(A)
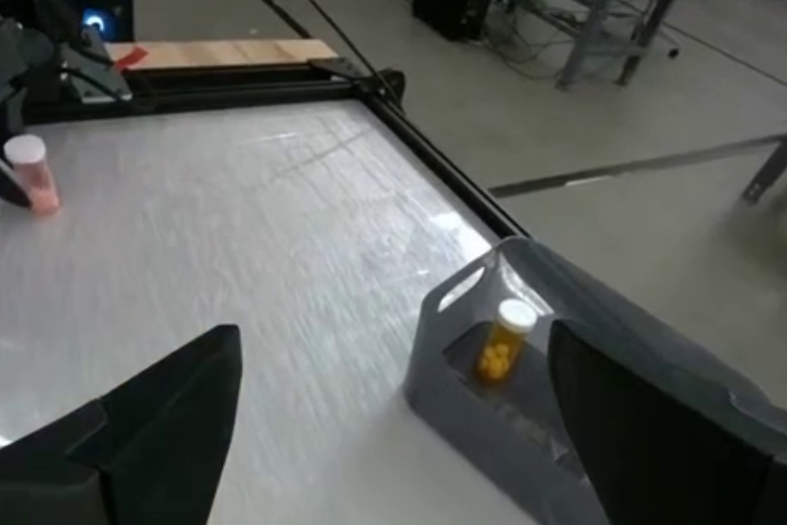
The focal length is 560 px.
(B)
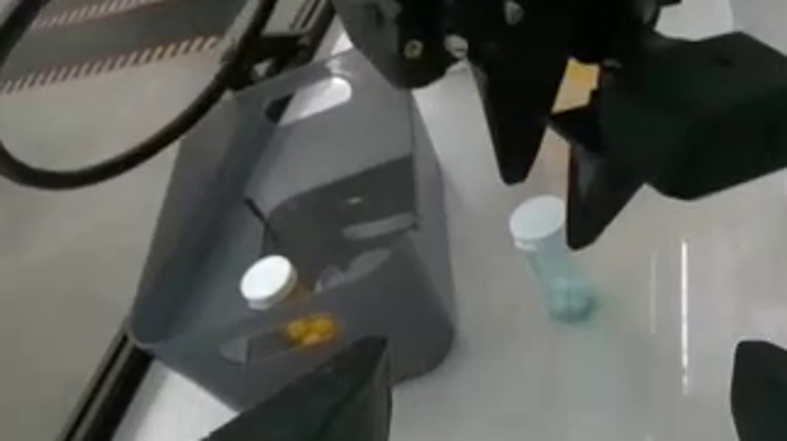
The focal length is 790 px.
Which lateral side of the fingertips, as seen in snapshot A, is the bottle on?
Left

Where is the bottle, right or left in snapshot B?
Right

